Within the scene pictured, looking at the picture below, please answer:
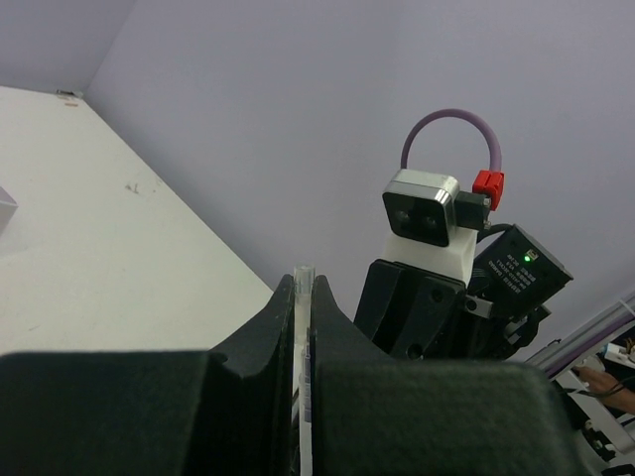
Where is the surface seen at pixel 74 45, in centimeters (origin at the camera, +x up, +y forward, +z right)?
(37.3, 72.9, -47.4)

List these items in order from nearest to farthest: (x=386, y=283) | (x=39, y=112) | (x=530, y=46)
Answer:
(x=386, y=283)
(x=530, y=46)
(x=39, y=112)

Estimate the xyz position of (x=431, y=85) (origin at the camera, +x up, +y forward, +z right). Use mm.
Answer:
(262, 648, 181)

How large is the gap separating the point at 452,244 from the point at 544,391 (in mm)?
213

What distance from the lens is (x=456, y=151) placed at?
2.161 ft

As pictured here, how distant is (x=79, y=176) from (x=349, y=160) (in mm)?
452

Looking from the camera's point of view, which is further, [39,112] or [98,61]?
[98,61]

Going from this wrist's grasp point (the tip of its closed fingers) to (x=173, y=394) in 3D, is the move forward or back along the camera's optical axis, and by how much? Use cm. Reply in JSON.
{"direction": "back", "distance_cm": 11.5}

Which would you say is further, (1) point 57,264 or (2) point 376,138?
(2) point 376,138

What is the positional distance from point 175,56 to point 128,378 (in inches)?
34.23

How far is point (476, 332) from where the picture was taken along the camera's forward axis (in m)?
0.231

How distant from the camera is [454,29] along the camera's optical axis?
621 millimetres

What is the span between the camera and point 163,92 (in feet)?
2.577

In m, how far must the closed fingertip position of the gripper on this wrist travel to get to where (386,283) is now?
0.100

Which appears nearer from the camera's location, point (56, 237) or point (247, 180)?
point (56, 237)

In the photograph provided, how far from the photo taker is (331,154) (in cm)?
71.9

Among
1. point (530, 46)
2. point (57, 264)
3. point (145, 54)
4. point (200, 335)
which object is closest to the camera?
point (57, 264)

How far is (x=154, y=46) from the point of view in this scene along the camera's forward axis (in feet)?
2.531

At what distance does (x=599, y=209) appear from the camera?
0.614 m

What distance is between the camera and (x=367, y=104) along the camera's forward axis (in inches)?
26.92

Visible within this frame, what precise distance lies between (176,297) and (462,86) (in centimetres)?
56.4

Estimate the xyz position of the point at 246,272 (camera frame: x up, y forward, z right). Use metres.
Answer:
(-0.060, 0.747, -0.149)

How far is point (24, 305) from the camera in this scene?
0.402 m

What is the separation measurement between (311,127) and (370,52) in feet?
0.541

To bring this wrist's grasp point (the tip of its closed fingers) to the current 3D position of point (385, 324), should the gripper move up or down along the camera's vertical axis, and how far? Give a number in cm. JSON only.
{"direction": "down", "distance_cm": 2.6}

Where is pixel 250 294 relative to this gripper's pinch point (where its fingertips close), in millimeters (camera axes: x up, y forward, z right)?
(-72, 553, -124)

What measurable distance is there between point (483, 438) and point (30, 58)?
90.8 cm
